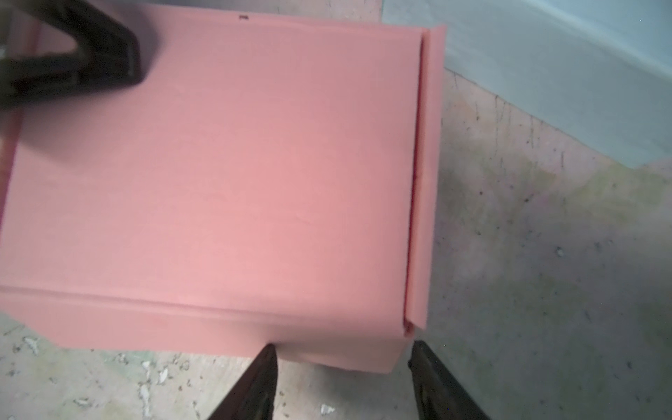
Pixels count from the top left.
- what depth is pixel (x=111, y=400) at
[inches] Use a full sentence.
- The estimated depth of pixel (x=111, y=400) from the camera is 4.6 inches.
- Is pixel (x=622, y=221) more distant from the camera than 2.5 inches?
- Yes.
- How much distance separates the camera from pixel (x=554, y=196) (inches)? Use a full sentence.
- The distance from the camera to pixel (x=554, y=196) is 4.8 inches.
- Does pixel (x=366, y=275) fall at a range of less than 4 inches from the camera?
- Yes.
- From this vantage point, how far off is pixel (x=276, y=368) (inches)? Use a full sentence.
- Pixel (x=276, y=368) has a depth from the camera of 3.6 inches.
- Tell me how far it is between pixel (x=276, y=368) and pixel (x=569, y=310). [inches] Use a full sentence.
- Between pixel (x=276, y=368) and pixel (x=569, y=310), the distance is 5.6 inches.
